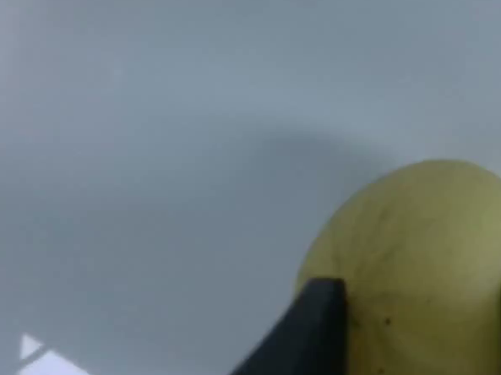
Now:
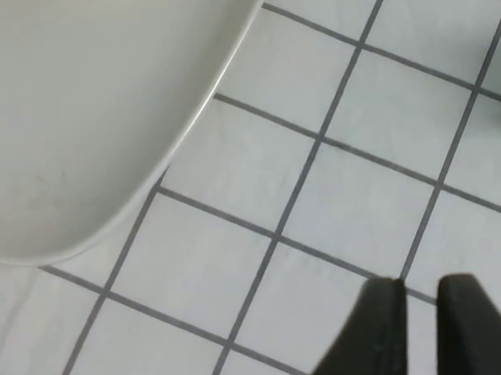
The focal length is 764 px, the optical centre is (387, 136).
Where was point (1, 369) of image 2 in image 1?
out of view
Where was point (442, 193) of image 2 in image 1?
out of view
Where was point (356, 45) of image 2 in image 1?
out of view
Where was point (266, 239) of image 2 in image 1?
out of view
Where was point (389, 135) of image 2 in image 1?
out of view
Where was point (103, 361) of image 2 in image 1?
out of view
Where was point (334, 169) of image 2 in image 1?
out of view
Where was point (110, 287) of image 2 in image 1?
out of view
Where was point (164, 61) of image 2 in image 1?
out of view
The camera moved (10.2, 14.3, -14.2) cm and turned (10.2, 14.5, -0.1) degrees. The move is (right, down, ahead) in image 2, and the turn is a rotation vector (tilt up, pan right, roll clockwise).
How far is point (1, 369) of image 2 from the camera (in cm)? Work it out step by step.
Same point in image 1: out of view, so can't triangulate
Depth by eye ≈ 27.5 cm
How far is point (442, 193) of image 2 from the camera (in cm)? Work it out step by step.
Same point in image 1: out of view, so can't triangulate
Depth by eye ≈ 28.7 cm
